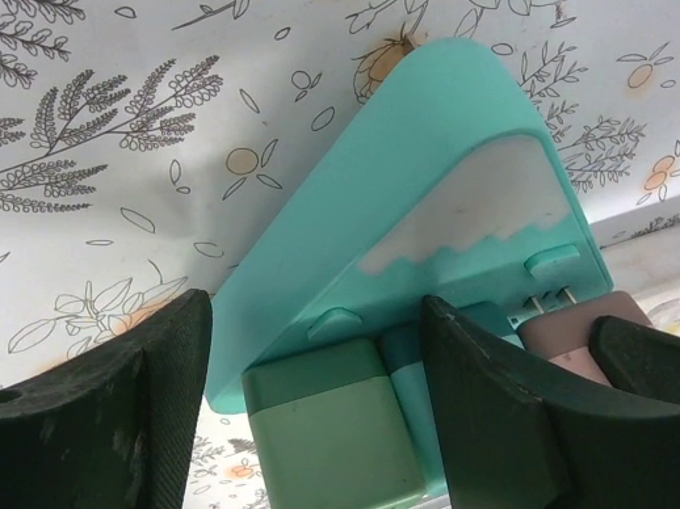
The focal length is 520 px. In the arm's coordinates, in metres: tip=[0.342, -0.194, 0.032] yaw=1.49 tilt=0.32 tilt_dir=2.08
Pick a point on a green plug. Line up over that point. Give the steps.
Green plug: pixel (326, 446)
Where the gripper would land: (311, 301)
Offset right in the image ~ -0.006 m (measured parallel to the ground, though from here the point appears right of the landing spot)
Offset up in the image ~ -0.017 m
Image right, in the arm's axes = (cos(yaw), sin(yaw)) = (cos(1.49), sin(1.49)) = (0.081, 0.997)
Image up, in the arm's axes = (-sin(yaw), cos(yaw)) = (-0.997, 0.081)
Move = offset right * image right + offset up * image up = -0.006 * (0.081, 0.997) + (-0.017) * (-0.997, 0.081) = (0.016, -0.007) m
New position = tip + move = (0.342, -0.194) + (0.016, -0.007) = (0.358, -0.201) m
Length of the move = sqrt(0.016**2 + (-0.007)**2) = 0.017 m
Lined up before moving (within 0.02 m)? 0.017 < 0.02, so yes
